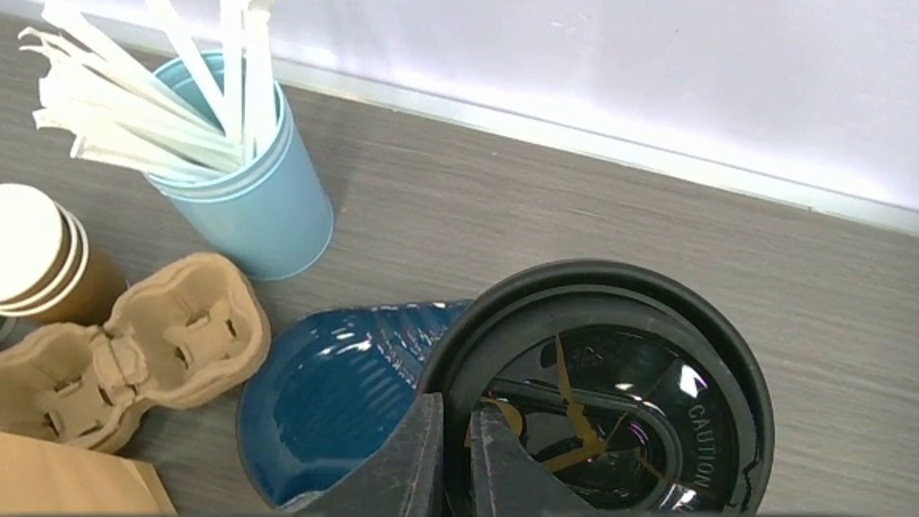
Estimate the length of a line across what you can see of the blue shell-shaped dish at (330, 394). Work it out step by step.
True span ~ 16.8 cm
Edges: (265, 497), (382, 306)
Span in pixels = sqrt((382 - 265)**2 + (497 - 306)**2) = 224 px
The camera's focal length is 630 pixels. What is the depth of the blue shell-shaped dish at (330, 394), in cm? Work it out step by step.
Depth = focal length * true span / span in pixels = 630 * 16.8 / 224 = 47.2 cm
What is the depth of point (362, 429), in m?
0.487
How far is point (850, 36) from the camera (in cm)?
43.1
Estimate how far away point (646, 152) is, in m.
0.577
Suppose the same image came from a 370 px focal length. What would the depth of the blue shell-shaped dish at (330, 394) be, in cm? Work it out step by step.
Depth = focal length * true span / span in pixels = 370 * 16.8 / 224 = 27.8 cm
